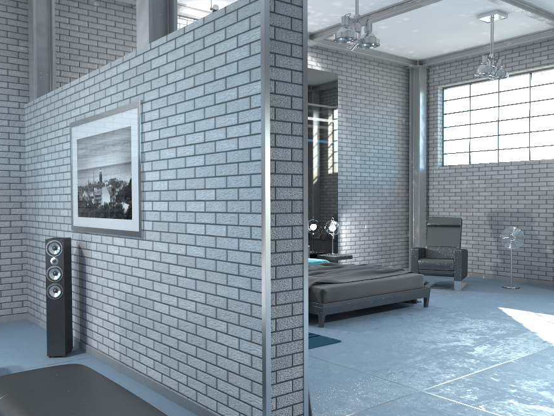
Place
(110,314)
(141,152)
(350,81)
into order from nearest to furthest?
(141,152) → (110,314) → (350,81)

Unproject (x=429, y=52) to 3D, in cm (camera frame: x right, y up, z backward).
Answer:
(271, 276, -1021)

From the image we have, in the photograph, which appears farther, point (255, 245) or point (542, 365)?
point (542, 365)

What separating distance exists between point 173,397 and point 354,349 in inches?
78.4

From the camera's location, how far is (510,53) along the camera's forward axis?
9.64 metres

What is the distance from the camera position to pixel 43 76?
21.1ft

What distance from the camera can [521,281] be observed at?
9.51 m

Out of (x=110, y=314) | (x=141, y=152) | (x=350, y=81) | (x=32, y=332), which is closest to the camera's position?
(x=141, y=152)

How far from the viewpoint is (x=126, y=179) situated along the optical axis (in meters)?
4.34

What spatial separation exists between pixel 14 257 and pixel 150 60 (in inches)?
141

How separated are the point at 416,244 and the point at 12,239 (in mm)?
7256

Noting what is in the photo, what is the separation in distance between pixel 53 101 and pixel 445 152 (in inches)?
296

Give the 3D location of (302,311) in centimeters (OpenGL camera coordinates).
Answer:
(14, -59, -321)

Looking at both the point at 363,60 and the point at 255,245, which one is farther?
the point at 363,60

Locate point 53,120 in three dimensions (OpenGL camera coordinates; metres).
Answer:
(-2.28, 0.89, -5.70)

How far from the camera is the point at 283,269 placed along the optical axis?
123 inches

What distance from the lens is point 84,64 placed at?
6.94 meters

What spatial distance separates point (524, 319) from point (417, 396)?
320 cm

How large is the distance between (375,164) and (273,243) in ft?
25.0

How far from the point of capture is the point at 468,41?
956 cm

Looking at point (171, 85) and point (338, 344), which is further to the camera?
point (338, 344)

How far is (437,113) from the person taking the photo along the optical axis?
1076cm

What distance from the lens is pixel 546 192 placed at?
9200 millimetres
